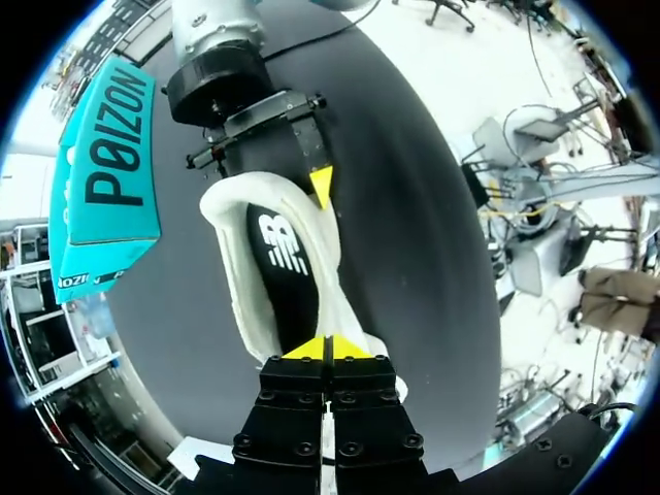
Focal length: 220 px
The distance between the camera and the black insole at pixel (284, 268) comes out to 191mm.
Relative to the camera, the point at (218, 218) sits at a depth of 130mm.
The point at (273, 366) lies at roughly 82mm from the camera.
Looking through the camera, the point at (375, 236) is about 215mm away.
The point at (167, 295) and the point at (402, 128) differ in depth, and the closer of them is the point at (402, 128).
